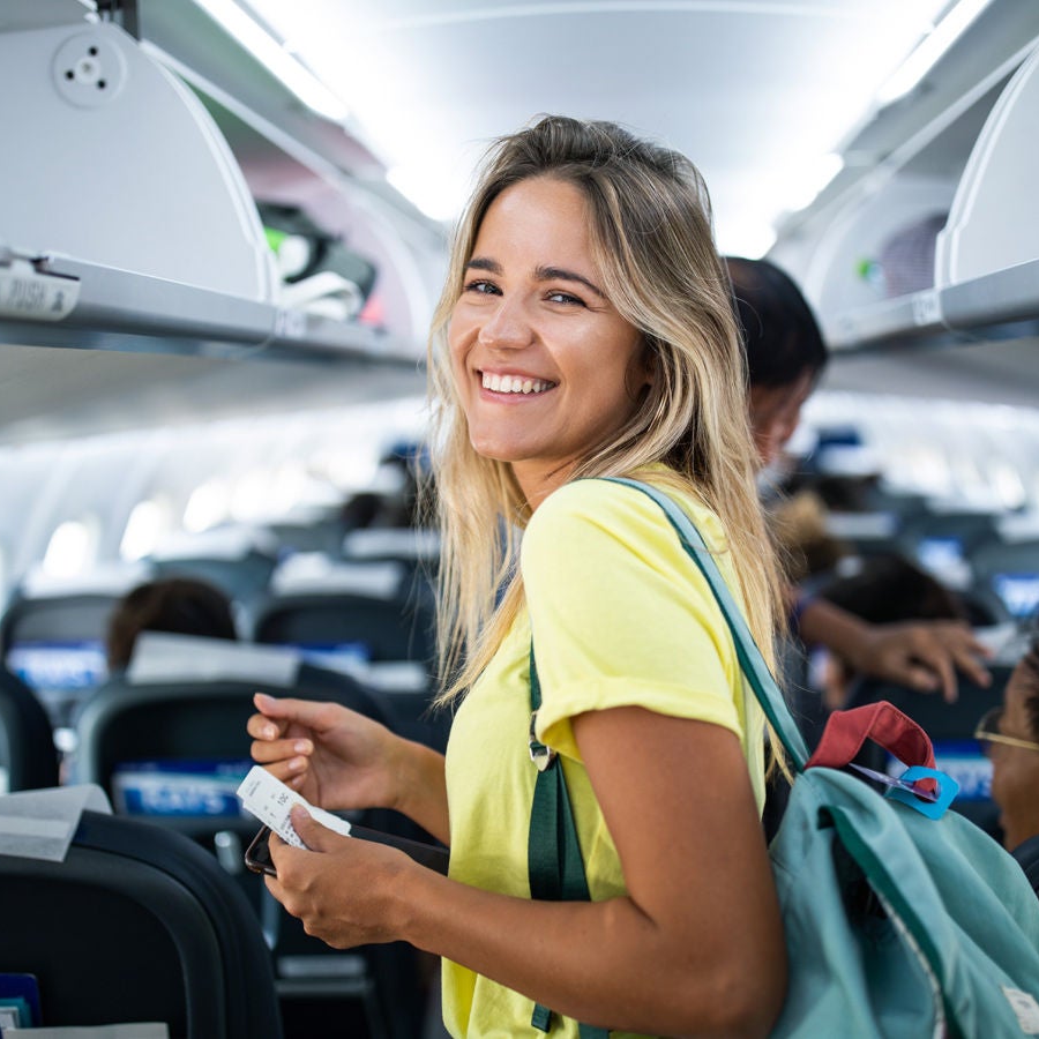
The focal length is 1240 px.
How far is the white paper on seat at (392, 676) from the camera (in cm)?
464.1
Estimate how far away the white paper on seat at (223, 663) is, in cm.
256.8
